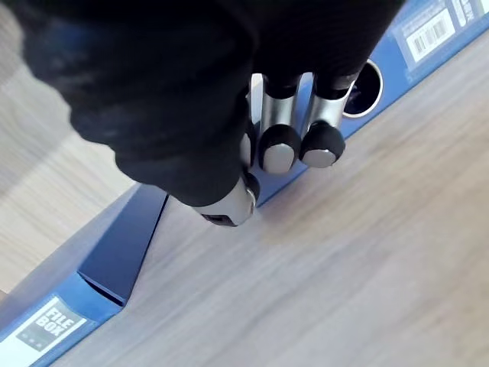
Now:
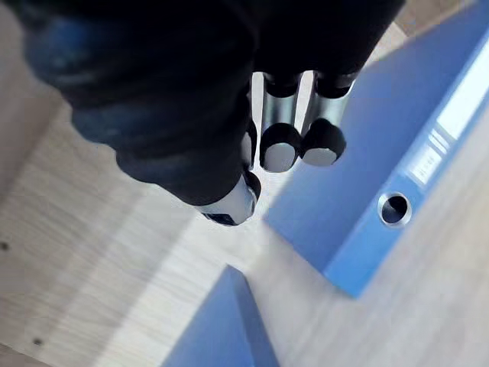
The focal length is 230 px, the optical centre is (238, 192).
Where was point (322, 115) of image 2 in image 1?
on the gripper
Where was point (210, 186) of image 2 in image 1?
on the gripper
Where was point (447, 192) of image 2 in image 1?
[463, 103]
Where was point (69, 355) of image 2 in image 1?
out of view
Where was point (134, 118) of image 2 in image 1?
on the gripper
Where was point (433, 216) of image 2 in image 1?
[429, 134]
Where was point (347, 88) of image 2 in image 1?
on the gripper
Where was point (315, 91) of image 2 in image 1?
on the gripper
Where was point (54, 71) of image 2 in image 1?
on the gripper
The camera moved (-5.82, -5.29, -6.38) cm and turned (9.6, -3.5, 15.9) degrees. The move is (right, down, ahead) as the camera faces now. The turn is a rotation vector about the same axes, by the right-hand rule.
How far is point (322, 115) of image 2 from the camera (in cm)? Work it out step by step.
In image 1: it moves with the camera, so can't triangulate
Depth ≈ 12.5 cm
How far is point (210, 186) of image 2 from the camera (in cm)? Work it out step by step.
In image 1: it moves with the camera, so can't triangulate
Depth ≈ 7.8 cm
